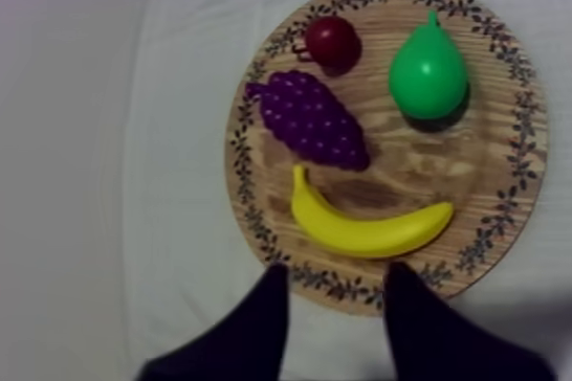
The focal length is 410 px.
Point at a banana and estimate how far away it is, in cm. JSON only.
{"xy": [368, 231], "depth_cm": 33.4}
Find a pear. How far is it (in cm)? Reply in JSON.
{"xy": [430, 76], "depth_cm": 29.6}
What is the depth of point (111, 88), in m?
0.525
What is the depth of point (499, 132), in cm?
31.9
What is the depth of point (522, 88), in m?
0.307
